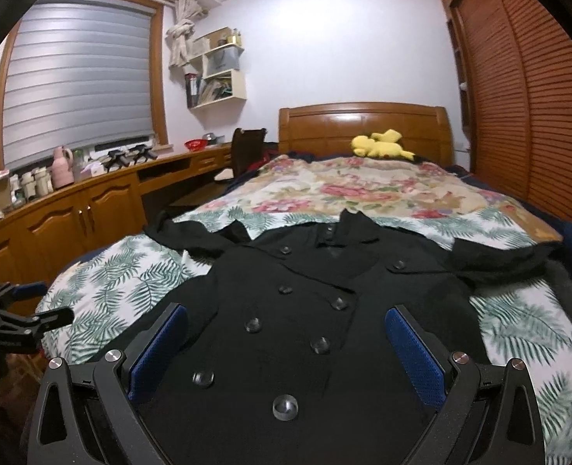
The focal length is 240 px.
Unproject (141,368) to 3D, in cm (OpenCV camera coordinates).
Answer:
(-5.1, 4.7, 6.2)

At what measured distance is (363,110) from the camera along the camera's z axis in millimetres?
1711

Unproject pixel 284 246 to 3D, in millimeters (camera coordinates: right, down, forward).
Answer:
(-4, 30, 510)

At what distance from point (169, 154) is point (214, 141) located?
0.545m

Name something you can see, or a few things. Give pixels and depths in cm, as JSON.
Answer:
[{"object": "black double-breasted coat", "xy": [301, 328], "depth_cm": 28.5}]

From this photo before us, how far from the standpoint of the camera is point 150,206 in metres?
1.406

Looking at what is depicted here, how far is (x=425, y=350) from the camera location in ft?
0.232

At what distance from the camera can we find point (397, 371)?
19.6 cm

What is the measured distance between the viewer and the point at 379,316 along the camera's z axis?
0.290 m

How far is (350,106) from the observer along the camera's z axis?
175.0cm

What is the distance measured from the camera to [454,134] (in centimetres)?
154.9

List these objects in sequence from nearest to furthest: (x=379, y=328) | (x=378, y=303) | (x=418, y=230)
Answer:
(x=379, y=328) → (x=378, y=303) → (x=418, y=230)

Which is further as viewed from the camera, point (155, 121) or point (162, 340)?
point (155, 121)

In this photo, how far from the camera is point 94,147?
122.7 cm

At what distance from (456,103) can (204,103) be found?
7.507 ft

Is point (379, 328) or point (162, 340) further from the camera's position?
point (379, 328)

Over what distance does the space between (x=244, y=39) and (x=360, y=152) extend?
165.1cm

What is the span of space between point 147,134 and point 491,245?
2249 mm
